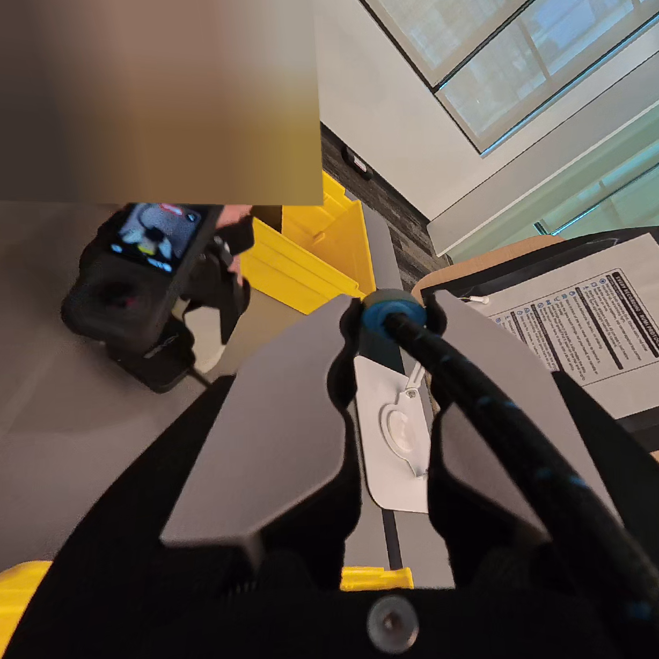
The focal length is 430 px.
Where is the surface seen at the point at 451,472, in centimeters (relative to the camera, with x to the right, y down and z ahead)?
(2.1, 2.4, 7.0)

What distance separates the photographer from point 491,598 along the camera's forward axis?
0.051 m

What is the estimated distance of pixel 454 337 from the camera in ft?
0.336

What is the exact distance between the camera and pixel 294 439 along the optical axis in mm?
81

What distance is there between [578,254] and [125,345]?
1.666ft

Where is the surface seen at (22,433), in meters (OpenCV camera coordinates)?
(-0.206, 0.071, 0.340)

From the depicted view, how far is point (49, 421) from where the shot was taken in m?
0.354

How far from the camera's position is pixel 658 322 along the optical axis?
1.380ft

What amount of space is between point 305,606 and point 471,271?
1.884 ft

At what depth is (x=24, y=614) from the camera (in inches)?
2.49

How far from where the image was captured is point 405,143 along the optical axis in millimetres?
3283

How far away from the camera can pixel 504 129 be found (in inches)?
129.59

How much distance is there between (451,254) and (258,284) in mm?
3704

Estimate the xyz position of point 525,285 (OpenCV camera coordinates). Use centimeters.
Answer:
(25.7, -5.8, 52.6)

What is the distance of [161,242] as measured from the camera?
0.850 ft
